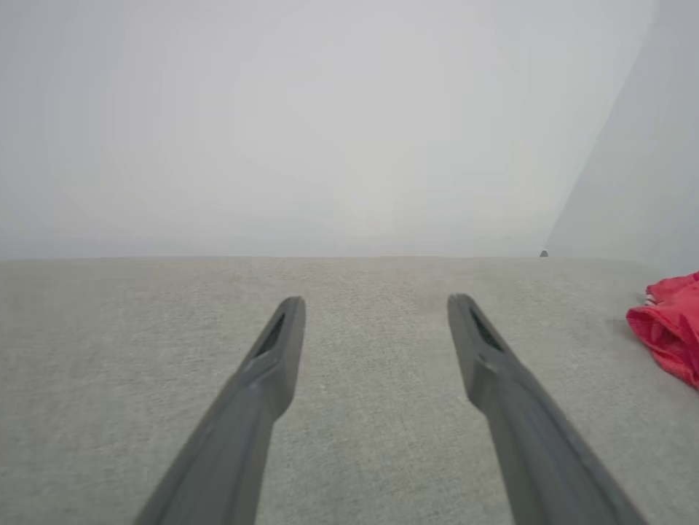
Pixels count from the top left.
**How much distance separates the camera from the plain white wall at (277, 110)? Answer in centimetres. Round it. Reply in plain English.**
From where the picture was taken, the plain white wall at (277, 110) is about 43 cm away.

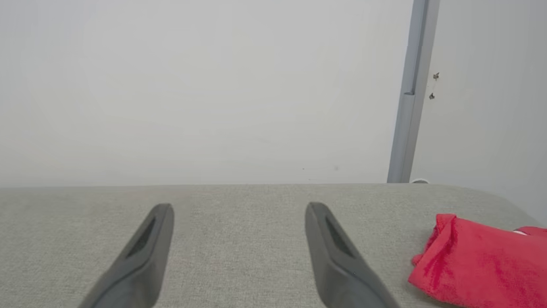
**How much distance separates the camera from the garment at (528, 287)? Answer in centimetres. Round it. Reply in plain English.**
From where the picture was taken, the garment at (528, 287) is about 25 cm away.

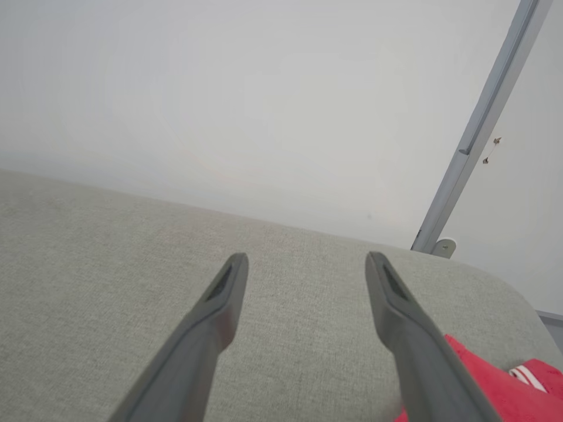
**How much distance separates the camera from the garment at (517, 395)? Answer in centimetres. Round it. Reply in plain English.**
From where the picture was taken, the garment at (517, 395) is about 19 cm away.

